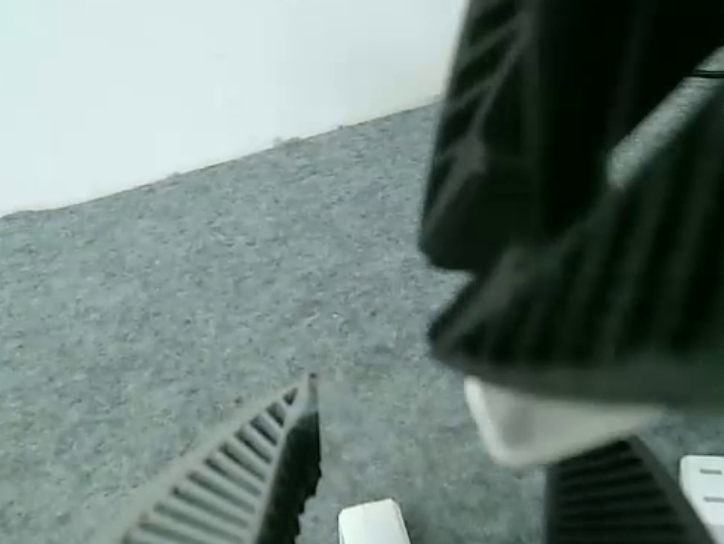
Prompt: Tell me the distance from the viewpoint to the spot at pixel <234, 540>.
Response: about 8.5 cm

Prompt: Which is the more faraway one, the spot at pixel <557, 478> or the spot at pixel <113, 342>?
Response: the spot at pixel <113, 342>

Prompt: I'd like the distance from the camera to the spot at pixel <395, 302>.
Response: about 33.8 cm

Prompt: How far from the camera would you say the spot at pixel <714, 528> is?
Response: about 21.6 cm

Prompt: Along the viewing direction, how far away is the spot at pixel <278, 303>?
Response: about 34.9 cm

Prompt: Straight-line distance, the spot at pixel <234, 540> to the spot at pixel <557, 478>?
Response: about 4.7 cm

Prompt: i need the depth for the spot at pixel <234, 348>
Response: about 32.9 cm

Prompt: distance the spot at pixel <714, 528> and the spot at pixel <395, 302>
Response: about 17.2 cm

